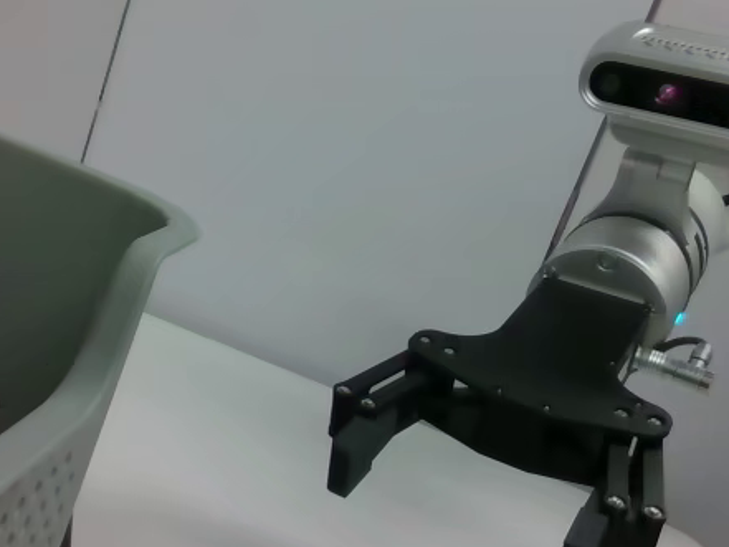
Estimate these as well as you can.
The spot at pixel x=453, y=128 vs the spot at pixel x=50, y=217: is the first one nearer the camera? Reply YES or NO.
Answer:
NO
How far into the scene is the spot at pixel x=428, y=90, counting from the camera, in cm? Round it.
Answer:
80 cm
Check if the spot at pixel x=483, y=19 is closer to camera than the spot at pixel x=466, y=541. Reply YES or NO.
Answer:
NO
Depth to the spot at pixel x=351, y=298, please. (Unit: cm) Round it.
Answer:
83 cm
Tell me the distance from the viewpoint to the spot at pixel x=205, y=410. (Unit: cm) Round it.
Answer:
67 cm
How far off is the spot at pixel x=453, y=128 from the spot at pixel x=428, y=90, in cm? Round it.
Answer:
4 cm
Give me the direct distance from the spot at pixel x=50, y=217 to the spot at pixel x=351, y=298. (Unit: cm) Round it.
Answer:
52 cm
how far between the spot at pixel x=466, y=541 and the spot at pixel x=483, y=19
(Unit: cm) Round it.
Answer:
40 cm
